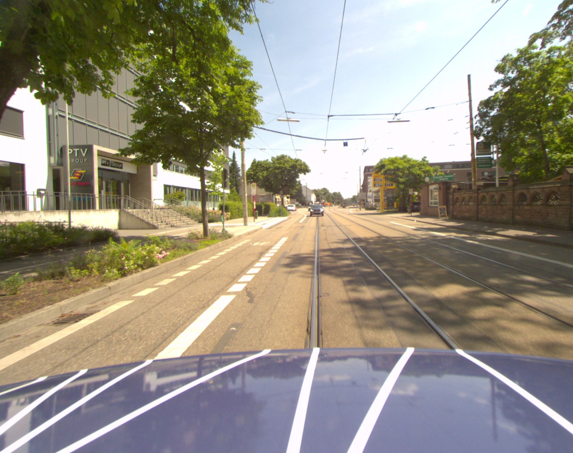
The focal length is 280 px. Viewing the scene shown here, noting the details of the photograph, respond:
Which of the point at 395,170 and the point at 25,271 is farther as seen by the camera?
the point at 395,170

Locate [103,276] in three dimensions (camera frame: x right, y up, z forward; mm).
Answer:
(-3999, -1086, 6776)

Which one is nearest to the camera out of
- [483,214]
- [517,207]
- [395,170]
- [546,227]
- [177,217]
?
[546,227]

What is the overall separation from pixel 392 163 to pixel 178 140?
35.9 meters

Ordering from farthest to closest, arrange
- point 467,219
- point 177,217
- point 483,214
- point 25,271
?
point 177,217 → point 467,219 → point 483,214 → point 25,271

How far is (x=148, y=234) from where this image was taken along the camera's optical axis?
1680 cm

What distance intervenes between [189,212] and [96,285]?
19.6 m

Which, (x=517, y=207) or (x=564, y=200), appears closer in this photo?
(x=564, y=200)

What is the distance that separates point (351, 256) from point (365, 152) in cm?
1401

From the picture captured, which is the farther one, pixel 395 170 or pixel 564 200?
pixel 395 170

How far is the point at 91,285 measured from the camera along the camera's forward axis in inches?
257

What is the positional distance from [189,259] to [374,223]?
15.5 metres

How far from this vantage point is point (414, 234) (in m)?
13.6

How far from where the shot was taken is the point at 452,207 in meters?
21.1

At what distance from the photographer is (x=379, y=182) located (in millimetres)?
50817

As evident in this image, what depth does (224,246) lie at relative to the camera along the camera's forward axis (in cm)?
1243

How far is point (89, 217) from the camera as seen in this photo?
17.0 meters

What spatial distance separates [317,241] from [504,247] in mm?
7139

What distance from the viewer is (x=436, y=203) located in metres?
27.5

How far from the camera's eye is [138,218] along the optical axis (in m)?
19.6

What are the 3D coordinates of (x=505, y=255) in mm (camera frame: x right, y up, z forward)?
(6800, -905, 7959)

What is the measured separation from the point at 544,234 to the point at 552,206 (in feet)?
5.85

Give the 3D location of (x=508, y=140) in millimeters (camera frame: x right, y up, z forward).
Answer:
(12566, 4849, 14069)
